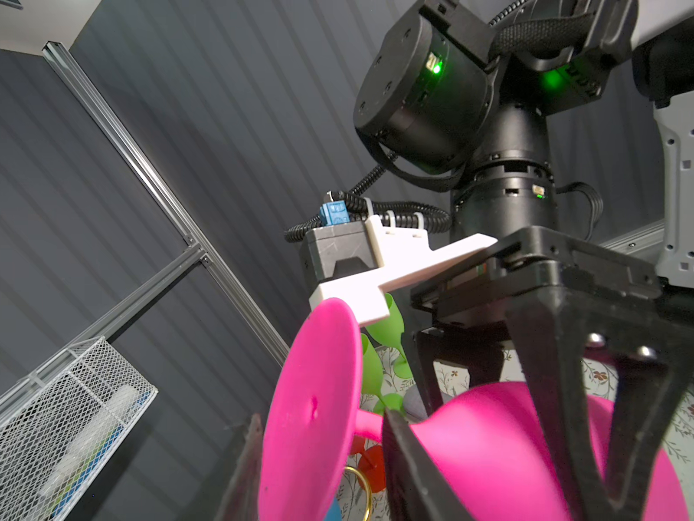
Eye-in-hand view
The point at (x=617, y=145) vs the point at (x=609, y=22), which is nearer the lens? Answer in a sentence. Between the point at (x=617, y=145) and the point at (x=609, y=22), the one more in the foreground is the point at (x=609, y=22).
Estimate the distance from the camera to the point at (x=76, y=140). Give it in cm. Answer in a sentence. Seen from the camera, the point at (x=76, y=140) lies at a depth of 55.4 cm.
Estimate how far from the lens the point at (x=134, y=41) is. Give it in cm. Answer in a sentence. In this image, the depth of the point at (x=134, y=41) is roughly 56.4 cm.
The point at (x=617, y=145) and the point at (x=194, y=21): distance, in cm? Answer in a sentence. The point at (x=617, y=145) and the point at (x=194, y=21) are 84.0 cm apart.
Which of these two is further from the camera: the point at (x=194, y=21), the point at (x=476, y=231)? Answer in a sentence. Between the point at (x=476, y=231) and the point at (x=194, y=21), the one that lies farther from the camera is the point at (x=194, y=21).
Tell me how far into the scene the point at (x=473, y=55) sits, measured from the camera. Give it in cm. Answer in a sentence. The point at (x=473, y=55) has a depth from the camera of 16.8 cm.
